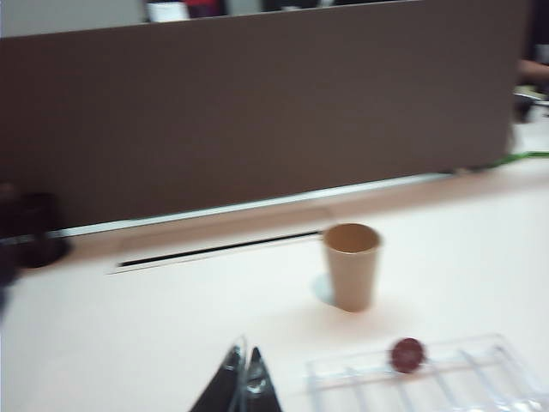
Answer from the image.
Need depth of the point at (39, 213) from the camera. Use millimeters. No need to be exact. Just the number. 623
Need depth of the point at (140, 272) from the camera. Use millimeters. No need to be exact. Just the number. 602
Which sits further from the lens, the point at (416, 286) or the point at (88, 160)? point at (88, 160)
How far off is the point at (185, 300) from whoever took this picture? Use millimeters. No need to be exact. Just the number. 532
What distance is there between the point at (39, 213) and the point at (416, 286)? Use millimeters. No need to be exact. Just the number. 581
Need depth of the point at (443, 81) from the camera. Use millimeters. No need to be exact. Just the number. 720
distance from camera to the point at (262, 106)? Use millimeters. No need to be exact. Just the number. 677
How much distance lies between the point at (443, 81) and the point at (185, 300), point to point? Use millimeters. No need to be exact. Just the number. 589
